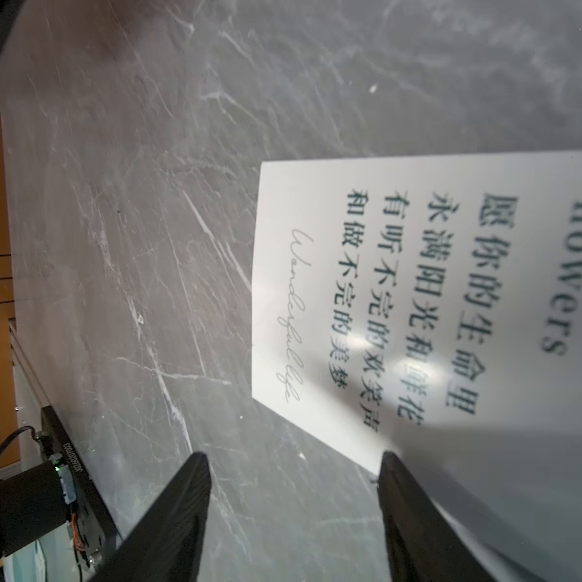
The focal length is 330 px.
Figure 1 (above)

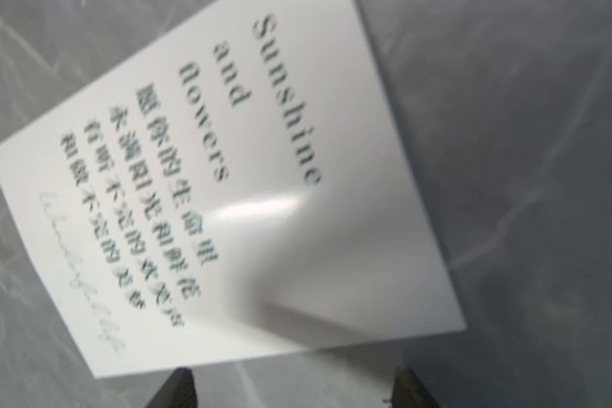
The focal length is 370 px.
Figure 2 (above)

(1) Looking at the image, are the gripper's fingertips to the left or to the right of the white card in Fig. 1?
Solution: left
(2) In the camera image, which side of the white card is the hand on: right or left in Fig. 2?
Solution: right
